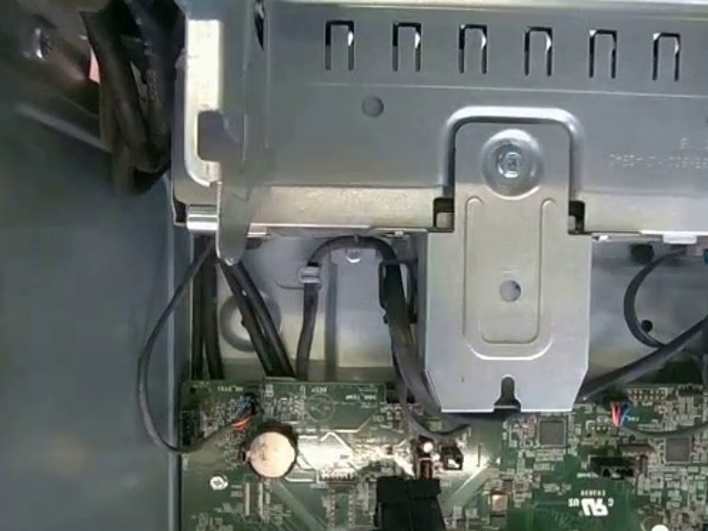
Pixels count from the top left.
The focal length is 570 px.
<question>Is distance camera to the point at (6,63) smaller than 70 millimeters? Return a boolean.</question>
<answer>false</answer>
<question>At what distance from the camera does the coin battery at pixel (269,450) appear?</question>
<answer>Maybe 239 millimeters.</answer>
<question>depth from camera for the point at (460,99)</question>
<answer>It's about 162 millimeters away.</answer>
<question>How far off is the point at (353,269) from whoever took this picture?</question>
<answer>Around 258 millimeters.</answer>
